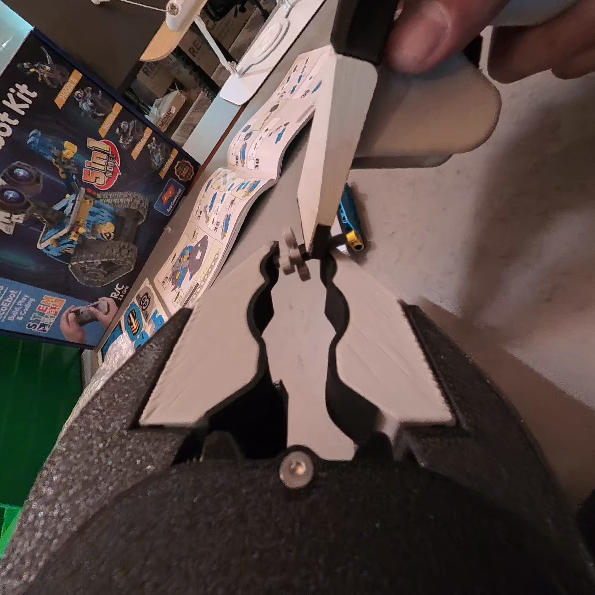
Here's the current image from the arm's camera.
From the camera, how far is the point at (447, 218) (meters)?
approximately 0.172 meters
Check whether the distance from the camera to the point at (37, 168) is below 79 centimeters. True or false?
true
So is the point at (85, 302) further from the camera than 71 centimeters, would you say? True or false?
false
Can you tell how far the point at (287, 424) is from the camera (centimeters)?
approximately 19.5 centimeters
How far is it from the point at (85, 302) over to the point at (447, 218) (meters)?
approximately 0.458 meters
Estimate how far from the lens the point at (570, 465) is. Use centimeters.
approximately 11.1 centimeters
